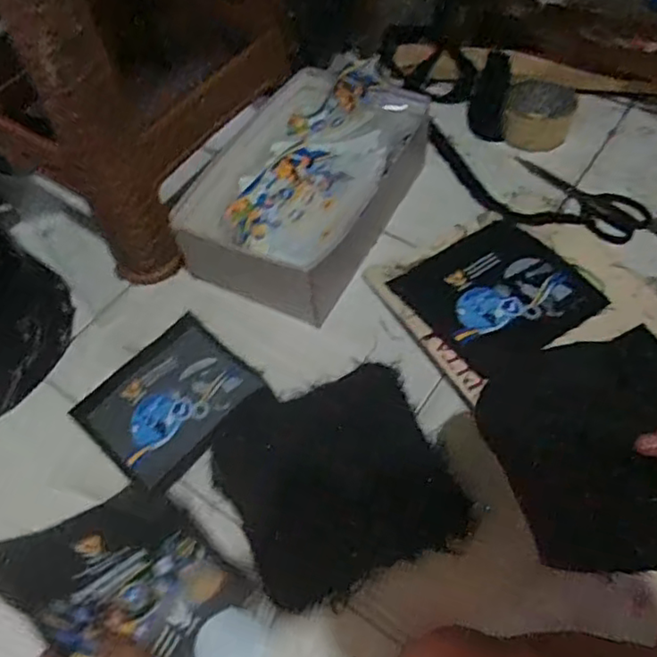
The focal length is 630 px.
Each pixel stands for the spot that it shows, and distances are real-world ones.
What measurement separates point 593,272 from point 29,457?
25.13 inches

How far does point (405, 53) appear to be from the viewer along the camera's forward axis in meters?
0.920

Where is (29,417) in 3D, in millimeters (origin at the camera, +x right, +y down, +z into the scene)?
(-326, 97, 689)

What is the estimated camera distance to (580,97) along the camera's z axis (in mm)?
843

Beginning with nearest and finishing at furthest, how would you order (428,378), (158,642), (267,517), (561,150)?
1. (158,642)
2. (267,517)
3. (428,378)
4. (561,150)

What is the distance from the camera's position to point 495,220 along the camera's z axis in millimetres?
758

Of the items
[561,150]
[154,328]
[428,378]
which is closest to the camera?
[428,378]

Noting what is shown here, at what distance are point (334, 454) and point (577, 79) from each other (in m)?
0.629

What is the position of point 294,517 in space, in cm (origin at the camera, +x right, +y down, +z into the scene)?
(-3.2, 17.7, 59.2)

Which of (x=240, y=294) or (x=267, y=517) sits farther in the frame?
(x=240, y=294)

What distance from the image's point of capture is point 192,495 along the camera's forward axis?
0.619m

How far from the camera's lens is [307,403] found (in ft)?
2.078

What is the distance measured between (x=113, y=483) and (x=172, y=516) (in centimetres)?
7.1

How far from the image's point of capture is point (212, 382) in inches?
26.75

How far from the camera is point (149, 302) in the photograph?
2.456ft

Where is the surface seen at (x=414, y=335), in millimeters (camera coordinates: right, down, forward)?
(93, 7, 681)

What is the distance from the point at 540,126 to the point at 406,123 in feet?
0.644

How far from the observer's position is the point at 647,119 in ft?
2.742

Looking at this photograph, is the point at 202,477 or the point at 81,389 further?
the point at 81,389

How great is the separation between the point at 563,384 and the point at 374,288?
233 mm

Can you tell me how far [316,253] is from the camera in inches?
28.01

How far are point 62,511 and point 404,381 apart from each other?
0.364m

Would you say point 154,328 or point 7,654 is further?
point 154,328
